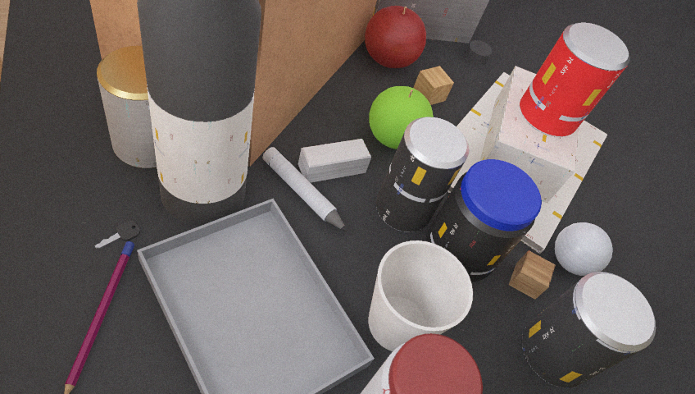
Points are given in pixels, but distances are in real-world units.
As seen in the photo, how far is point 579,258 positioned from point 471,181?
0.553ft

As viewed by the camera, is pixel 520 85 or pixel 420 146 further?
pixel 520 85

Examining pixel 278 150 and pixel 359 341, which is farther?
pixel 278 150

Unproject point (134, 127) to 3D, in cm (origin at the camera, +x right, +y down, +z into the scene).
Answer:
(-20.8, -6.7, 52.7)

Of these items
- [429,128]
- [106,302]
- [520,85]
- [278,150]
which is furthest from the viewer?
[520,85]

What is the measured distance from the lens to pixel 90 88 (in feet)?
2.074

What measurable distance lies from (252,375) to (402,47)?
1.475 feet

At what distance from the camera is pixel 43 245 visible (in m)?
0.510

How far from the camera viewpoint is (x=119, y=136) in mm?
544

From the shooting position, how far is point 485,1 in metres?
0.775

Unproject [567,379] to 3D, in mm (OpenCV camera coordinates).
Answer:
(208, 172, 513)

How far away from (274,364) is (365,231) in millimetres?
179

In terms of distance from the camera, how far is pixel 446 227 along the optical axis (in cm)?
54.3

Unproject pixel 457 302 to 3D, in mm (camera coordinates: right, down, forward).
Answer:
(99, 95, 488)

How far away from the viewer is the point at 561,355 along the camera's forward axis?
19.42 inches

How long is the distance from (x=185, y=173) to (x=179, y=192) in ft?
0.111

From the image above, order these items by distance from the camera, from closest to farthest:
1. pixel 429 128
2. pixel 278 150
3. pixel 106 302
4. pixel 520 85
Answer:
1. pixel 106 302
2. pixel 429 128
3. pixel 278 150
4. pixel 520 85

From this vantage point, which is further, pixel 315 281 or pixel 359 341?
pixel 315 281

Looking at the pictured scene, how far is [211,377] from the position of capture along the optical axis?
1.540 feet

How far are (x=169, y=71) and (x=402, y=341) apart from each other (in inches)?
11.76

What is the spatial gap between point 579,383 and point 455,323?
17.0 cm

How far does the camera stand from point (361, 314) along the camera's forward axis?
53.6cm

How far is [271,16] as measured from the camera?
46.5cm
